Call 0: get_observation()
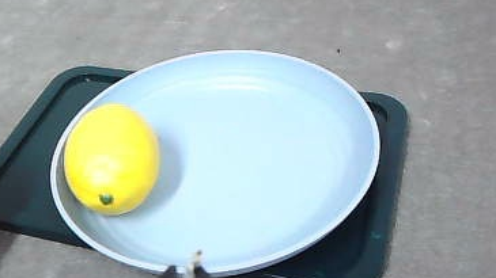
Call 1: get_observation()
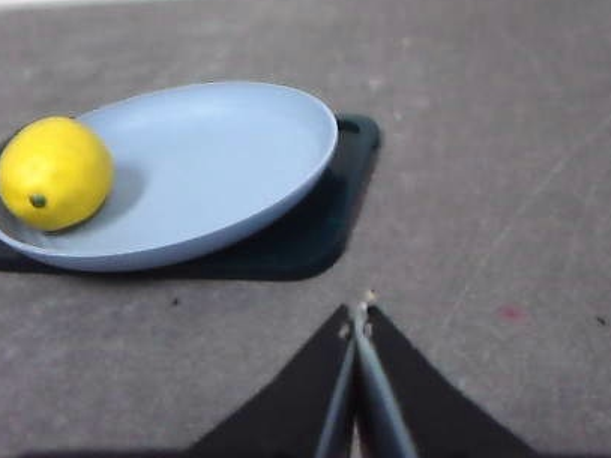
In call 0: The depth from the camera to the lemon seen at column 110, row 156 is 341 mm.
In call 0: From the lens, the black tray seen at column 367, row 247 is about 331 mm away.
